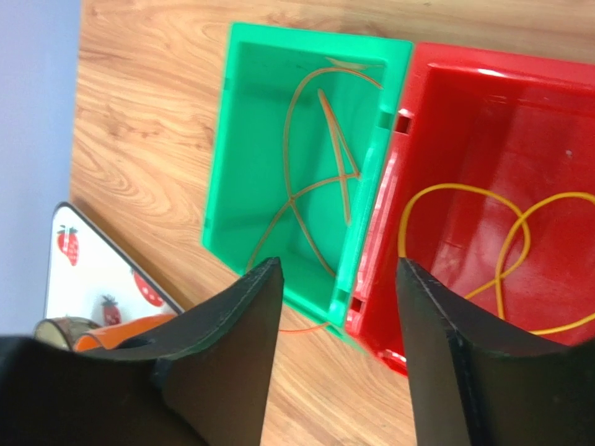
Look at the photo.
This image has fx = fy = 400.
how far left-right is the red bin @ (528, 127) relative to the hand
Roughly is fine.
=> right 10 cm
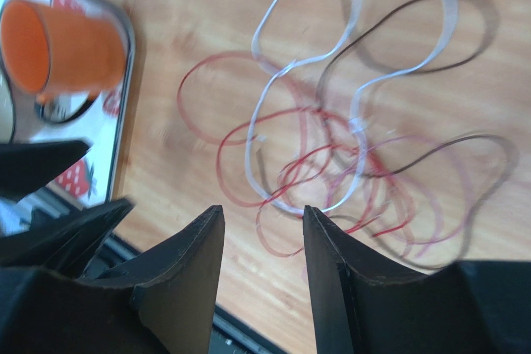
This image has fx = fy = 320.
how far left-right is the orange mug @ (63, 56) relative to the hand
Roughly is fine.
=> left 19 cm
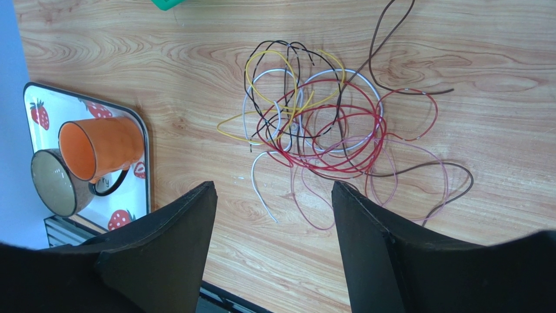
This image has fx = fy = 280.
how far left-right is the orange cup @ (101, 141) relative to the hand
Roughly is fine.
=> left 25 cm
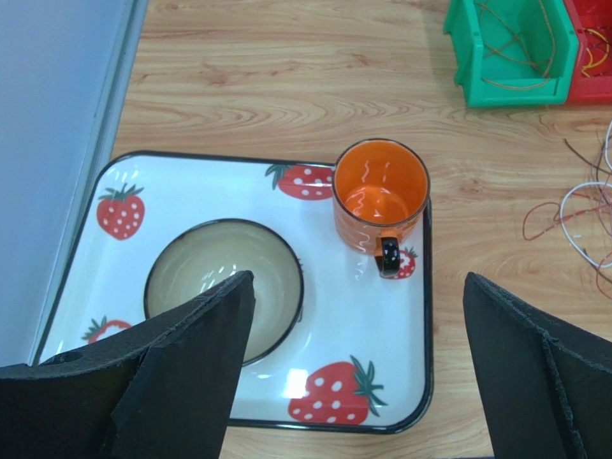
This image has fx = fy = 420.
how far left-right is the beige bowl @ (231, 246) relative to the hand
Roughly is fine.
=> left 12 cm
